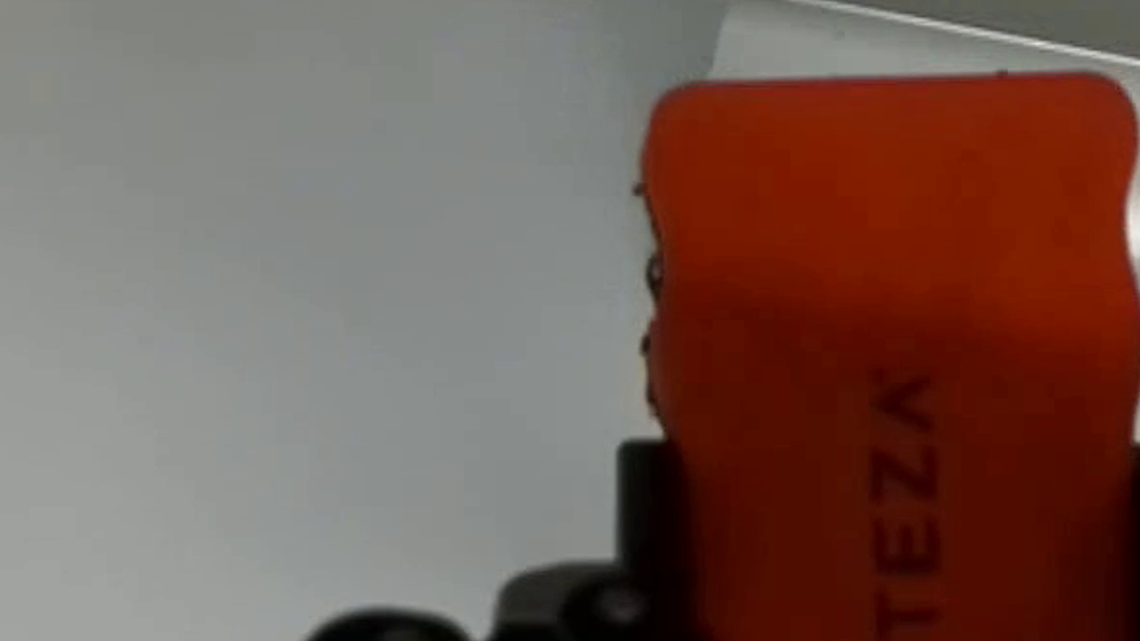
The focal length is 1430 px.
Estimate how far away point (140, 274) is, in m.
0.324
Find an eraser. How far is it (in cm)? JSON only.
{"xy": [902, 329], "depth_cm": 15.9}
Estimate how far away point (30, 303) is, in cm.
32.5
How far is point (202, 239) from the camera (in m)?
0.322
